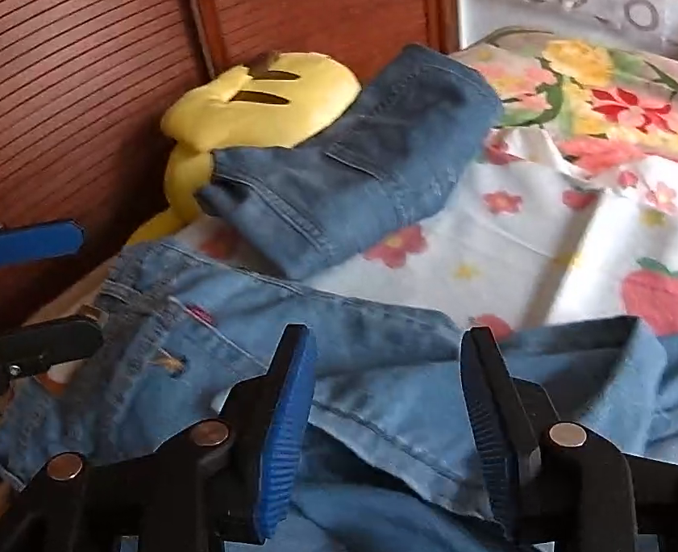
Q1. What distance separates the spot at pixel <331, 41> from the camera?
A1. around 1144 millimeters

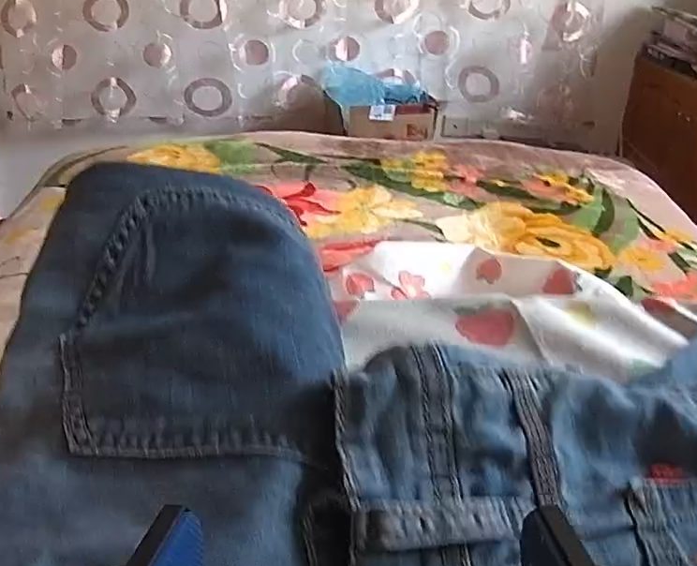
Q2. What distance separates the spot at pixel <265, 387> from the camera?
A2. around 194 millimeters

